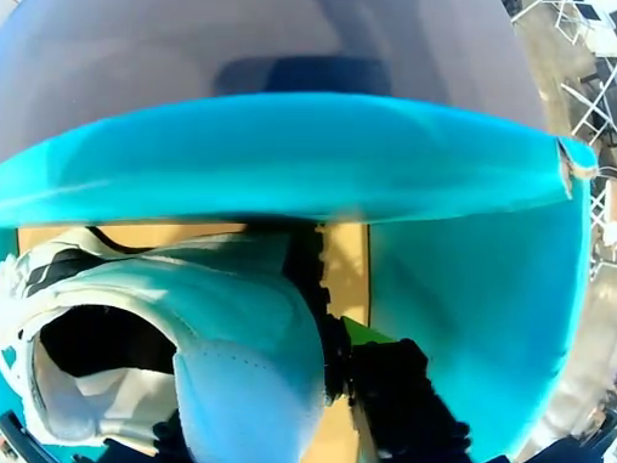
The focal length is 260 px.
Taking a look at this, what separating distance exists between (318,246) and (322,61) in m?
0.13

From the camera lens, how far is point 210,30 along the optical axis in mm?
149

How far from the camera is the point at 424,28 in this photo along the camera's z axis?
0.524ft

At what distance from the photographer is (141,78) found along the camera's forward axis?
0.15 meters

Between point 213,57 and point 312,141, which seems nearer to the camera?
point 312,141

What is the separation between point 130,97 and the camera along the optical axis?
148 millimetres

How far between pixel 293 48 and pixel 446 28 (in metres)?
0.15

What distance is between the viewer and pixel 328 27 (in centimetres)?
15.5

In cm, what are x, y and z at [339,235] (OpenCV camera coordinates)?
(1.9, 0.2, 16.0)

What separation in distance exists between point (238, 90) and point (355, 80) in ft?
0.27

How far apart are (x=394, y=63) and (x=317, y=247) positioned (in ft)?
0.50

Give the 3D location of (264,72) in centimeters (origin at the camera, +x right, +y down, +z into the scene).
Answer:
(-3.2, -11.2, 15.5)

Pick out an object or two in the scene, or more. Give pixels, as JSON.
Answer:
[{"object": "white shoe", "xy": [204, 336]}]

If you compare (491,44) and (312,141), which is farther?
(491,44)

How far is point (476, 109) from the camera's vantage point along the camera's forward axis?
16.8 cm

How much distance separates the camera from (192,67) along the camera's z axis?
15.1 cm

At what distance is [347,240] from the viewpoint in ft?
0.53

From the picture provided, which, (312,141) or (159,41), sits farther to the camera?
(159,41)
